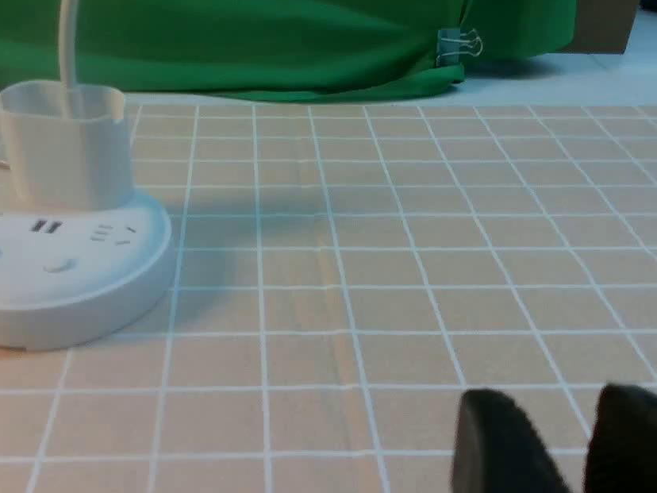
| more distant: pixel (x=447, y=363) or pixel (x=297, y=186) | pixel (x=297, y=186) |
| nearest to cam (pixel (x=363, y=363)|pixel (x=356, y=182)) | pixel (x=363, y=363) |
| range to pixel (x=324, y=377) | 0.350 metres |
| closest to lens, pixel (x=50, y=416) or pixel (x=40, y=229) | pixel (x=50, y=416) |
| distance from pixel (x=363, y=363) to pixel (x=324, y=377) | 0.022 metres |
